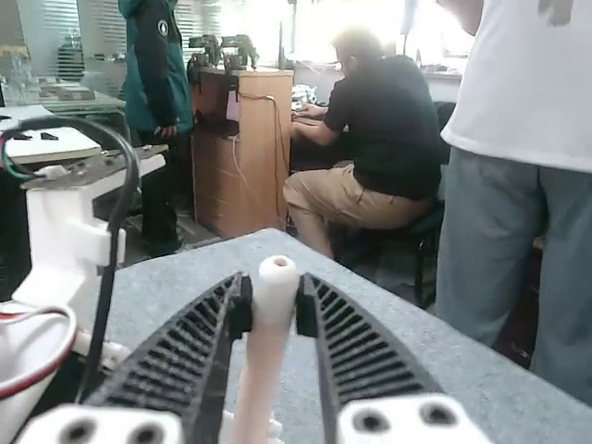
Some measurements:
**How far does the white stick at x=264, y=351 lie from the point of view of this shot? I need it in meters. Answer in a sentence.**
Along the camera's viewing axis, the white stick at x=264, y=351 is 0.136 m out.

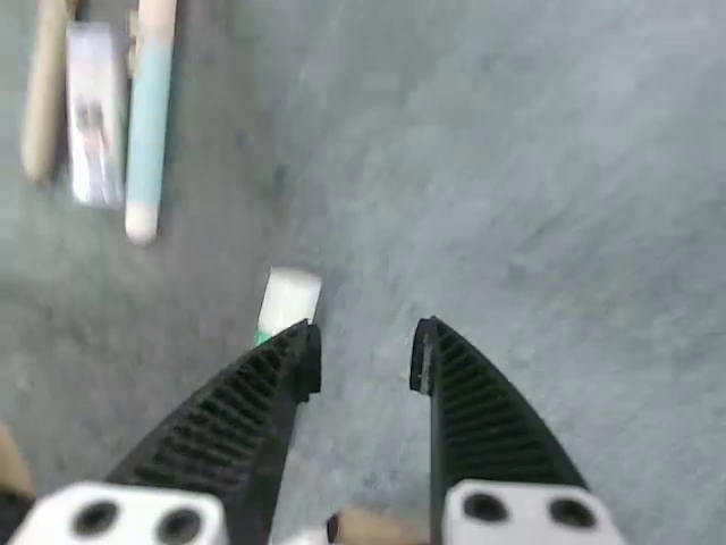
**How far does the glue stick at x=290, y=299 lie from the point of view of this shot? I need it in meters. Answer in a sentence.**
Along the camera's viewing axis, the glue stick at x=290, y=299 is 0.183 m out.

